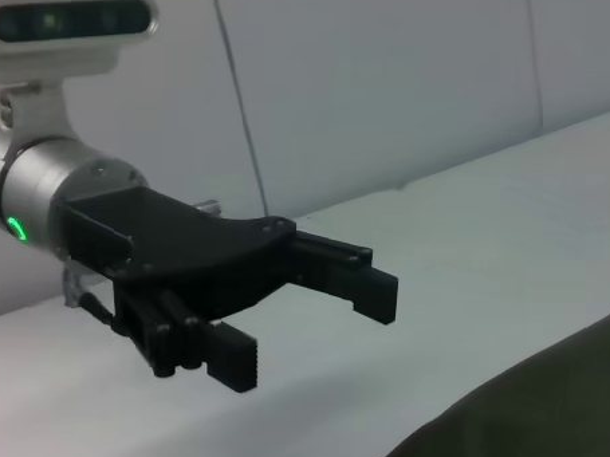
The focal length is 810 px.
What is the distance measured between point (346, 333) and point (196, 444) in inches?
6.20

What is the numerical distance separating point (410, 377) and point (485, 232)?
0.267 meters

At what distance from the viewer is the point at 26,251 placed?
0.851 metres

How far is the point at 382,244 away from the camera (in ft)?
2.601

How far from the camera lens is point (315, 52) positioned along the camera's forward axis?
0.903 meters

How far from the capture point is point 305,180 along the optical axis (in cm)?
94.3

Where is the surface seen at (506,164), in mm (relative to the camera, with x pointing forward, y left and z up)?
(962, -240, 77)

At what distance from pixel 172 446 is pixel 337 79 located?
20.40 inches

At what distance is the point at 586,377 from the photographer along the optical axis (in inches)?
19.01

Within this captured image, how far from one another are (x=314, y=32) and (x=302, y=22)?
18 millimetres

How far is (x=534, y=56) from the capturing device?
3.342ft

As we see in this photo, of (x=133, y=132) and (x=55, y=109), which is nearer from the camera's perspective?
(x=55, y=109)

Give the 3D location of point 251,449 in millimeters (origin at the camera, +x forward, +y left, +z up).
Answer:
(499, 33, -136)

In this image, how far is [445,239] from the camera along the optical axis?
0.768 m

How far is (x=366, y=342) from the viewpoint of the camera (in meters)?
0.603

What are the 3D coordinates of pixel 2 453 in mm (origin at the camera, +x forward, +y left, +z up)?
(565, 206, -154)

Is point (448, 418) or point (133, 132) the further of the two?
point (133, 132)

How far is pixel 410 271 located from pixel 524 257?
0.324ft

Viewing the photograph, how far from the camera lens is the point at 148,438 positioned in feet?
1.775

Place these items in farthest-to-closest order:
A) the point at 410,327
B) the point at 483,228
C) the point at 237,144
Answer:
the point at 237,144, the point at 483,228, the point at 410,327

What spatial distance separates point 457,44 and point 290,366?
533mm

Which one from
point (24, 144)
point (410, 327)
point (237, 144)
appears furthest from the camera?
point (237, 144)

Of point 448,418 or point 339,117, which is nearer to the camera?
point 448,418
